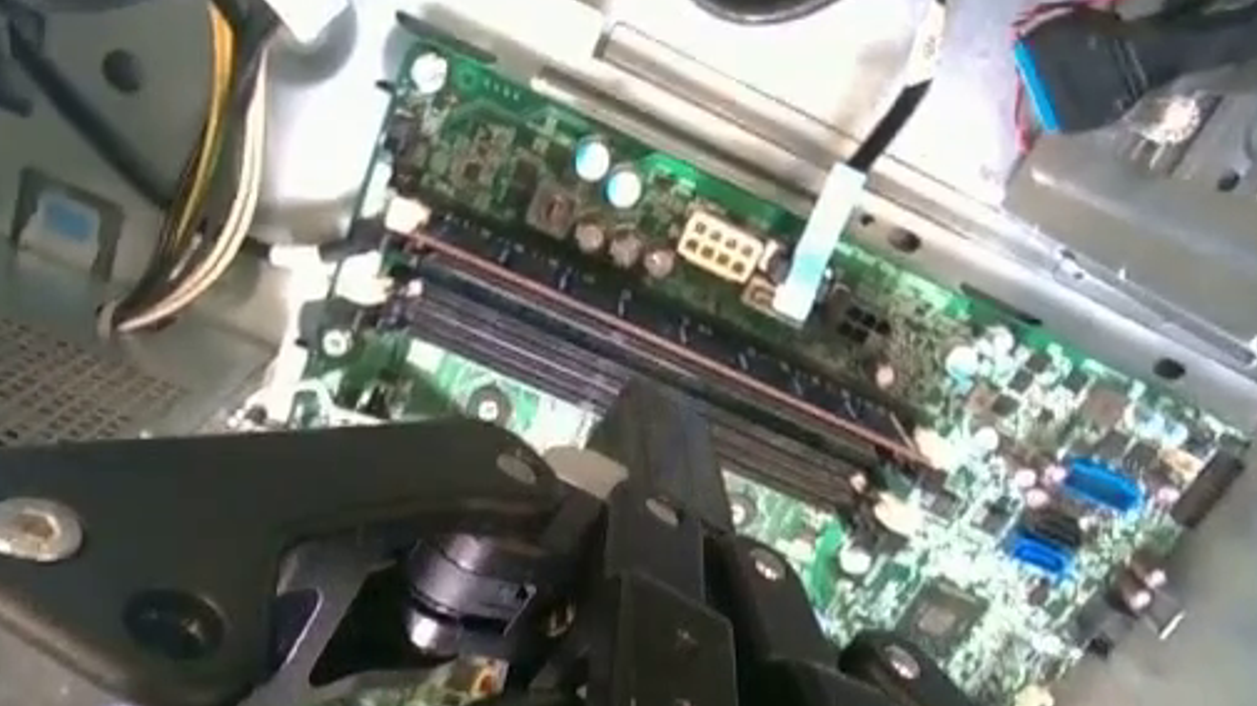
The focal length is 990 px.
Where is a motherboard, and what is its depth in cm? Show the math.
Position in the image: (968, 485)
Edge pixels: (383, 237), (1164, 574)
Span in the image = √((1164 - 383)² + (574 - 237)²) = 851 px
Physical span ≈ 22.9 cm
Depth = focal length · physical span / span in the image = 990 · 22.9 / 851 = 26.6 cm
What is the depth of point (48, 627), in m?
0.063
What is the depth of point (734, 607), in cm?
11.5
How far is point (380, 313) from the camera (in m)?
0.247
